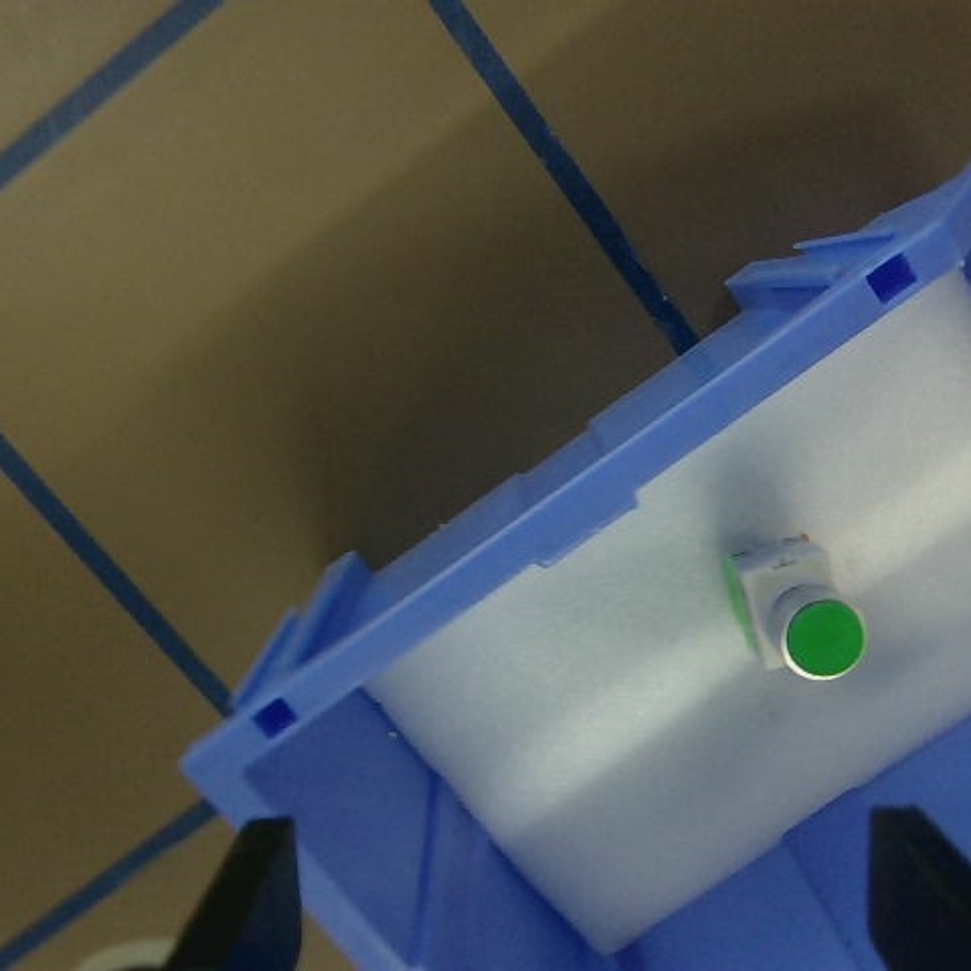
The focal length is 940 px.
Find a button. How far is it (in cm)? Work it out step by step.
Pixel: (806, 624)
Edges: (793, 670), (852, 611)
Size in pixels = √((852 - 793)² + (670 - 611)²) = 83 px
Real size ≈ 2.8 cm
Distance = focal length × real size / size in pixels = 940 × 2.8 / 83 = 31.7 cm
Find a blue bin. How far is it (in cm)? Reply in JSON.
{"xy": [524, 543], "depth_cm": 24.0}
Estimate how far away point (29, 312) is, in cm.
35.7
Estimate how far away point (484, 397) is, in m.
0.366
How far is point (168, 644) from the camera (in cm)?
38.5
